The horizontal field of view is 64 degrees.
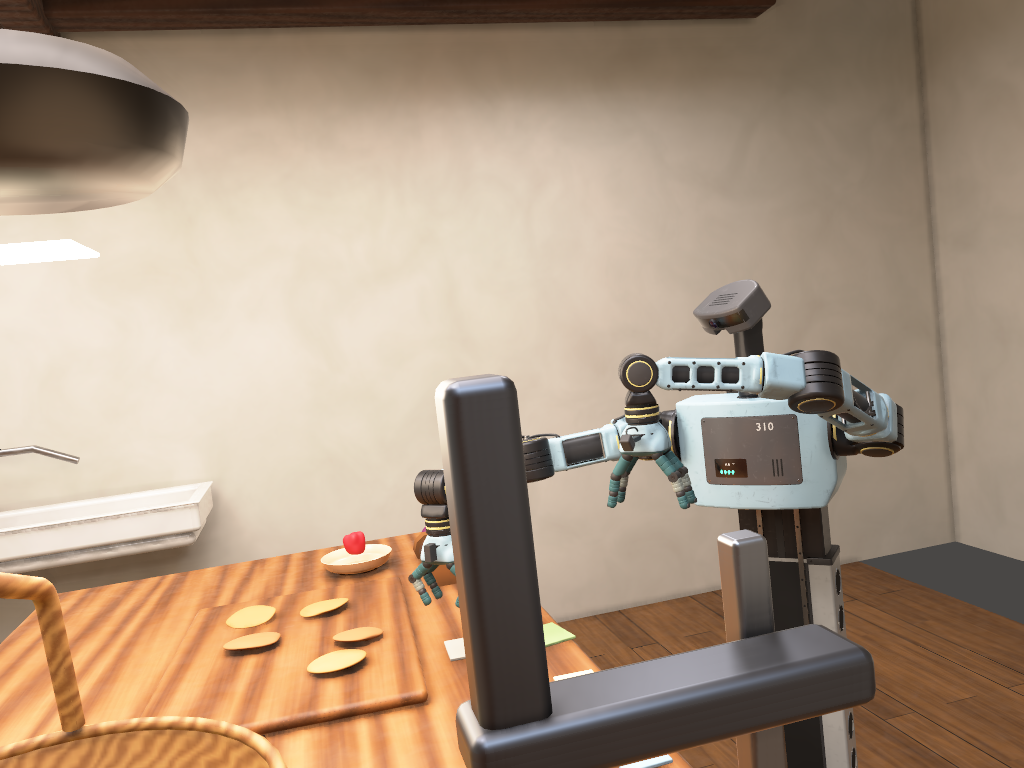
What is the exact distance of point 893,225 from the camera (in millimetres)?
4496

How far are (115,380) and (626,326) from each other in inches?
93.33

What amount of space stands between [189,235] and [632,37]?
91.27 inches

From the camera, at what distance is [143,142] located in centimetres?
108.4

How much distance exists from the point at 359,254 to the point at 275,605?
7.192 ft

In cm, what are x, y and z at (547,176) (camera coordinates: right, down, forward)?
(17.2, -100.6, 400.3)

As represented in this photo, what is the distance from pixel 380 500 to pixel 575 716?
11.708ft

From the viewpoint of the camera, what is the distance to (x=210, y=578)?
230.3 cm

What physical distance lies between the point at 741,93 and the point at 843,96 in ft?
1.98

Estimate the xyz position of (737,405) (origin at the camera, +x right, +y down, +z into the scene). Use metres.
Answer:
(0.460, 0.044, 1.684)

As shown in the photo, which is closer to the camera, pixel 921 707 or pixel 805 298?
pixel 921 707

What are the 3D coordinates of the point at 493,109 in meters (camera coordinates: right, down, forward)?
(-0.088, -1.304, 3.925)

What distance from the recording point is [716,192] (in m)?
4.23

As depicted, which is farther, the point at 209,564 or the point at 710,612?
the point at 710,612

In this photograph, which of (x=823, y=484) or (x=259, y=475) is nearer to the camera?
(x=823, y=484)

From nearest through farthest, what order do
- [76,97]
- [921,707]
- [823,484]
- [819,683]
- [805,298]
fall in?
[819,683] < [76,97] < [823,484] < [921,707] < [805,298]

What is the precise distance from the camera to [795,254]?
4.36 metres

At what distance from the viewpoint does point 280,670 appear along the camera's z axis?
1.52 metres

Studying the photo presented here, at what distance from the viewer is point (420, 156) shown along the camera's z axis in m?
3.85

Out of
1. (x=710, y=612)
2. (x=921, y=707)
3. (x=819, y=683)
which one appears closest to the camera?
(x=819, y=683)

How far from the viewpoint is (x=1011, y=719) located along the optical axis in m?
2.76

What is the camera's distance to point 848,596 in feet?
13.21

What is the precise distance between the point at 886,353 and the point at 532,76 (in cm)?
241.3
